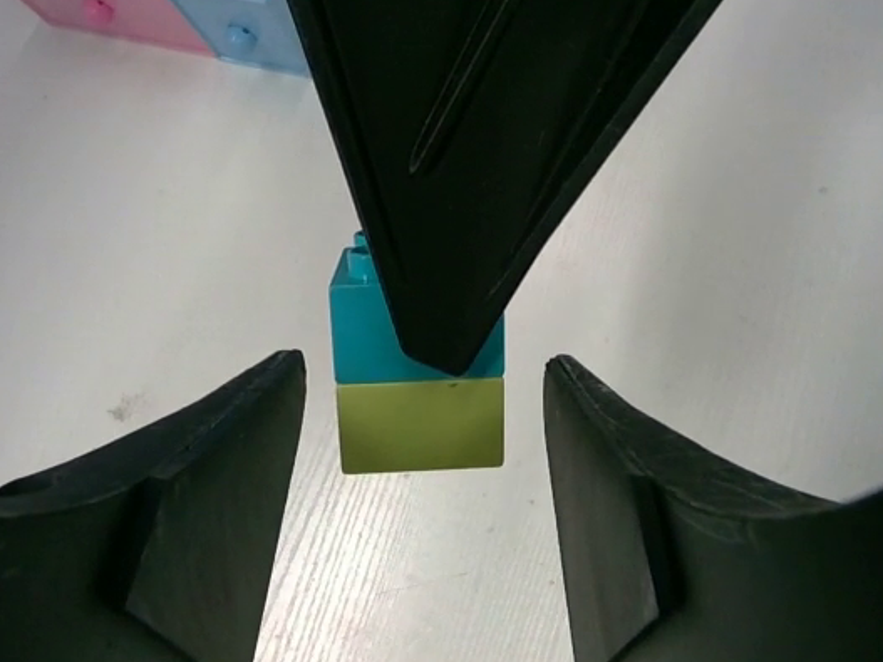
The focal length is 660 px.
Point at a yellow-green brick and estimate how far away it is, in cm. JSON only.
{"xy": [409, 424], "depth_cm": 12.3}
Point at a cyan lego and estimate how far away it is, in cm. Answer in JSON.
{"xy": [369, 357], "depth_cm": 11.9}
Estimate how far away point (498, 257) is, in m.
0.11
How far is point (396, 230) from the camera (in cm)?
10.4
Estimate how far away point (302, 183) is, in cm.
41.1
